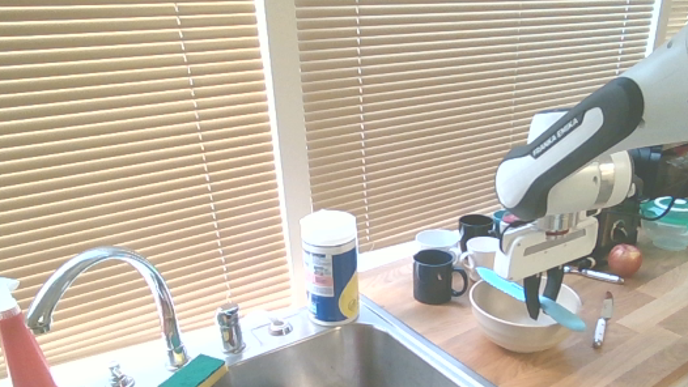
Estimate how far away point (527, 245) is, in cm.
80.4
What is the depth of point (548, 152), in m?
0.605
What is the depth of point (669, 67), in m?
0.477
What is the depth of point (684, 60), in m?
0.461
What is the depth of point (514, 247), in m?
0.788
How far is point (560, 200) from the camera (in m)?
0.665
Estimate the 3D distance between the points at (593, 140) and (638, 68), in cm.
7.7
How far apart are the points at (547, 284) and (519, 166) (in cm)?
31.2
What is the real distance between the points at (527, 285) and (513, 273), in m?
0.069
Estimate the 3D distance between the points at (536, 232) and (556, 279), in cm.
11.9
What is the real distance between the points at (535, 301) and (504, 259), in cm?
12.1
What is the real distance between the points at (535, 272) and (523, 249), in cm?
6.2
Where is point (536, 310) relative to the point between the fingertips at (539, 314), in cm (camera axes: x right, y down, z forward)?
-1.4, -1.0, -2.5
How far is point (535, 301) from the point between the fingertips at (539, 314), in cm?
4.8
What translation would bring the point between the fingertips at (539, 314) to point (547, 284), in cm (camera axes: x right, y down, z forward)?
1.0, -5.3, -1.0
